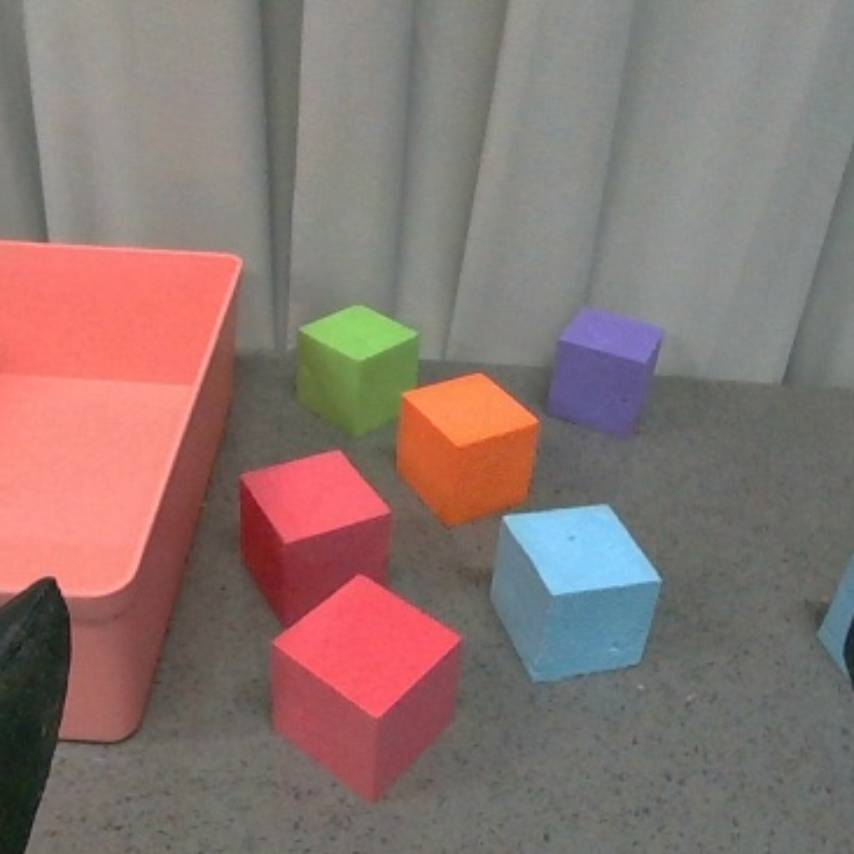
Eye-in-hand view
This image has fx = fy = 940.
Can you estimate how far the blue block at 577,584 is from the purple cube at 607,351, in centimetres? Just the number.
24.1
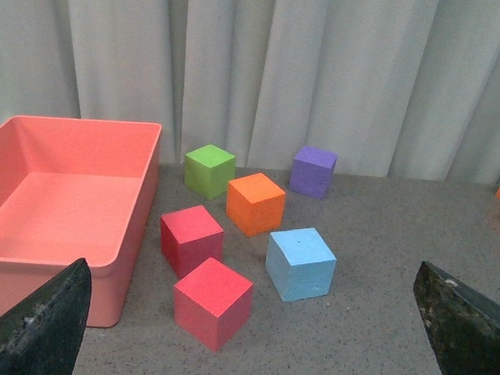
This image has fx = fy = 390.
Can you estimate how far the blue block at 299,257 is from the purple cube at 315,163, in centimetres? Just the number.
23.6
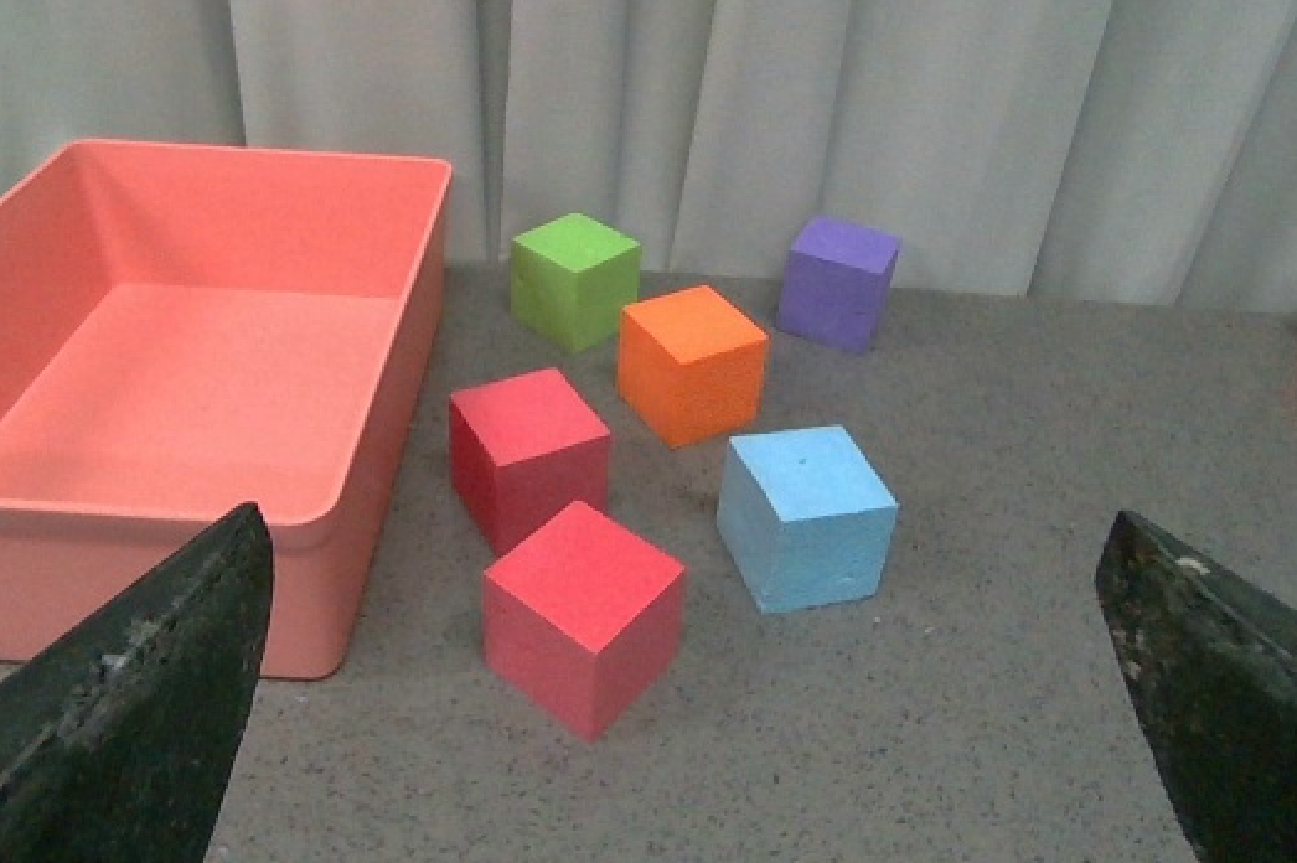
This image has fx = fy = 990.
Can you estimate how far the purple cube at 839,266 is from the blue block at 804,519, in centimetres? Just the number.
24.5
